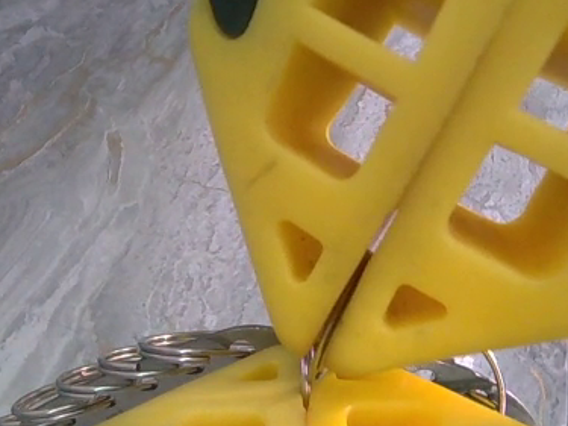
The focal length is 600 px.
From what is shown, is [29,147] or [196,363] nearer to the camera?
[196,363]

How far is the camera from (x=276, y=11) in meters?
0.051

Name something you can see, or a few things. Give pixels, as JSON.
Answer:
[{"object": "keyring", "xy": [318, 353]}]

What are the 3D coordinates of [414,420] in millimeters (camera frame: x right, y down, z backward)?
(16, 25, -73)

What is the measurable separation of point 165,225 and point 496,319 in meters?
0.192

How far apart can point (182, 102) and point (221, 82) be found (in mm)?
209

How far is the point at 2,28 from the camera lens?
26.3cm

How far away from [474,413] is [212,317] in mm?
162

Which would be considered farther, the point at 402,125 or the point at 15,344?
the point at 15,344

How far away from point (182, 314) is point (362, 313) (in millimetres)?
170

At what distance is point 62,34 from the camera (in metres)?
0.266

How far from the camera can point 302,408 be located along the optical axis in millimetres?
73

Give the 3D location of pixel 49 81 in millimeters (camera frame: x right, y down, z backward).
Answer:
(-102, -57, -256)

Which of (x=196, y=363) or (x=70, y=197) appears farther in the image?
(x=70, y=197)

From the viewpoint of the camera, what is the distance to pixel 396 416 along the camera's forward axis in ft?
0.242

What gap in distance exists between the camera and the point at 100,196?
0.781 ft

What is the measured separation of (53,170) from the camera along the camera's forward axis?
240 millimetres

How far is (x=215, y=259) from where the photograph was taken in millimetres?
233
